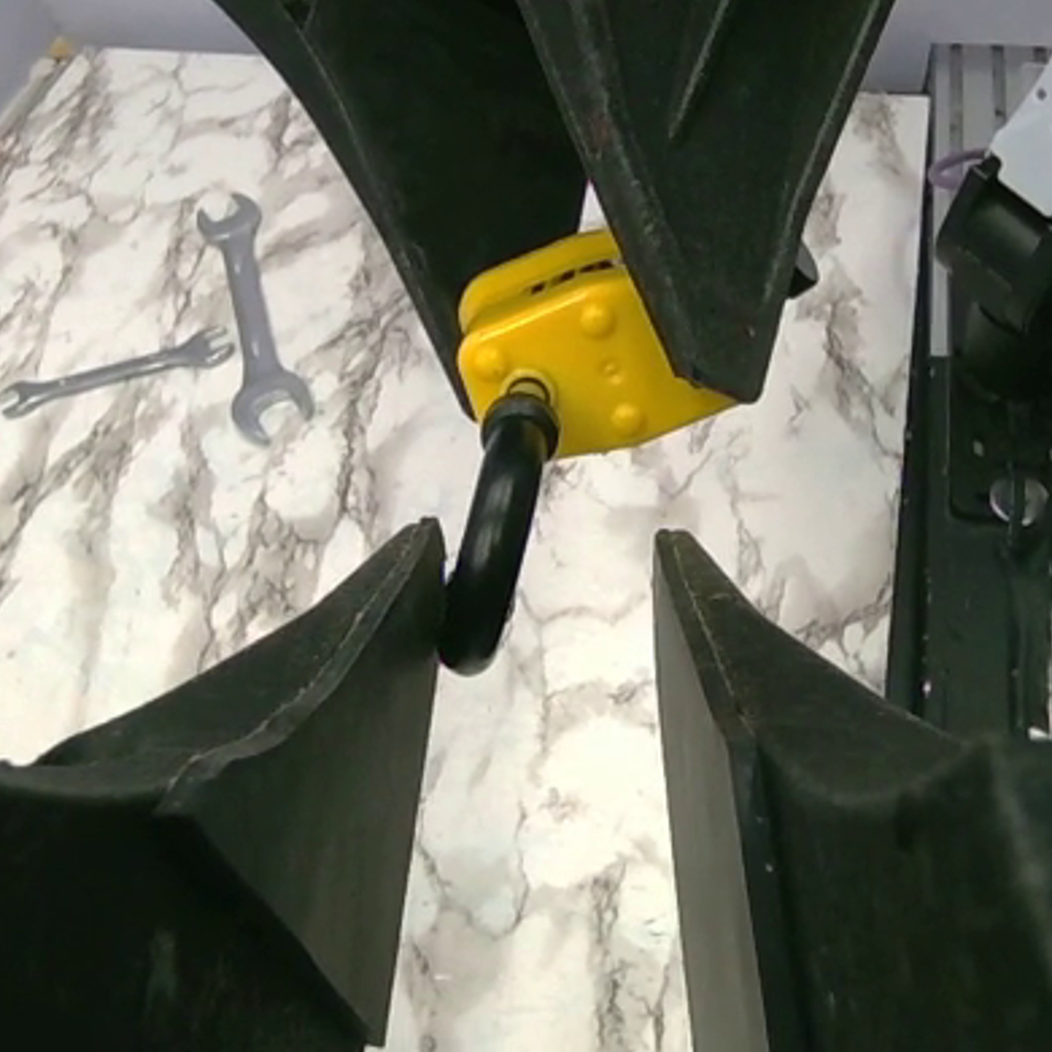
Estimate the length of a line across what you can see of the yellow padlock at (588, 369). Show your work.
Physical size: about 3.4 cm
Edge pixels: (540, 252), (620, 446)
Size in the image = sqrt((620 - 540)^2 + (446 - 252)^2) = 210 px
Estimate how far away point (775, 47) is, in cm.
15.5
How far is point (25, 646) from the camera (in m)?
0.566
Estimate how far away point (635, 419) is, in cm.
15.9
